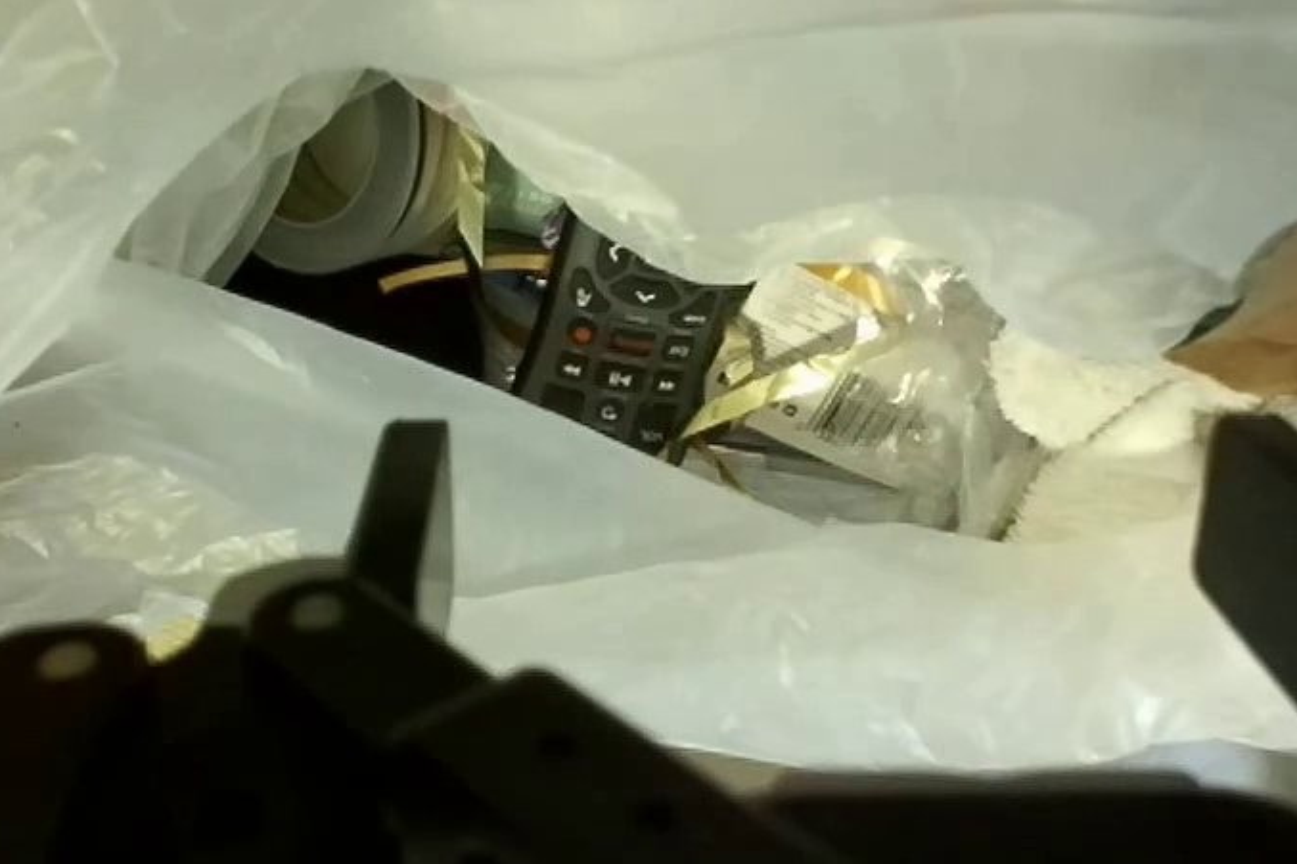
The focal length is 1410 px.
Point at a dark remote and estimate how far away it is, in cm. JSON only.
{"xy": [633, 324], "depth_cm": 35.7}
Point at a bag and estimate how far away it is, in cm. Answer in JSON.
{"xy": [1025, 37], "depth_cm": 20.8}
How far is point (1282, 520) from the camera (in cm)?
14.1
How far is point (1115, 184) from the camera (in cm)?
21.0
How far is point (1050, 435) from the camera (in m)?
0.344
